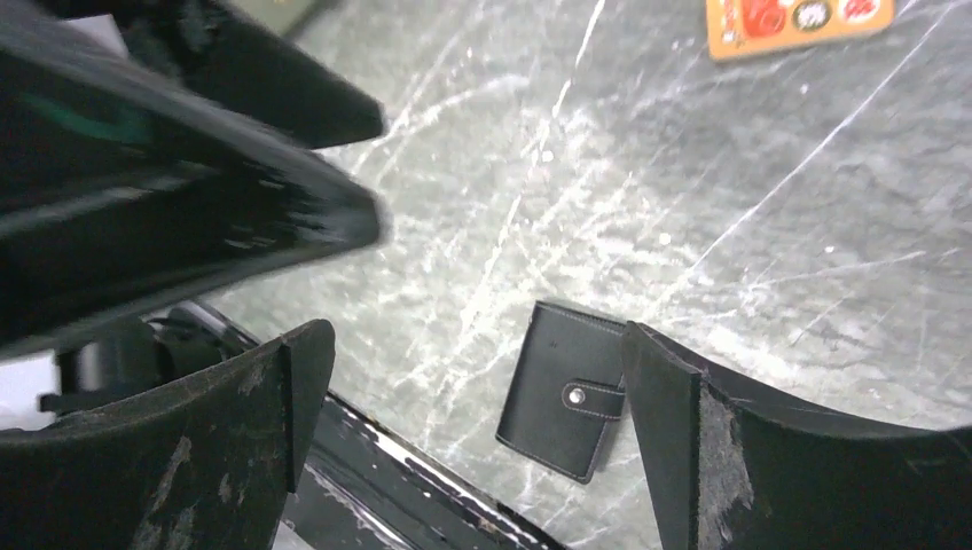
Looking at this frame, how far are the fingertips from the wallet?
20.4 cm

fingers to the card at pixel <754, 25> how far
32.0 cm

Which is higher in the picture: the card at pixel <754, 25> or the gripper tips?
the card at pixel <754, 25>

